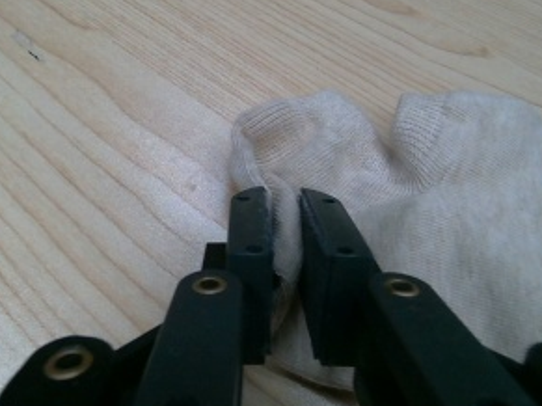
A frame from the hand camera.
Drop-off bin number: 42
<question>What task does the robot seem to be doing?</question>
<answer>It seems to be gripping a piece of soft fabric to pick it up or move it.</answer>
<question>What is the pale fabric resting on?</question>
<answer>A light wooden surface.</answer>
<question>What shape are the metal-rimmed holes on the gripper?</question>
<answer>Round, like small rings.</answer>
<question>How far does the spot seen at [451, 230] lie from the point of view of this shot? Use a full sentence.</question>
<answer>Seen from the camera, the spot seen at [451, 230] lies at a depth of 0.100 m.</answer>
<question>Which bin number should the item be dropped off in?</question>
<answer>The item should go in bin number 42.</answer>
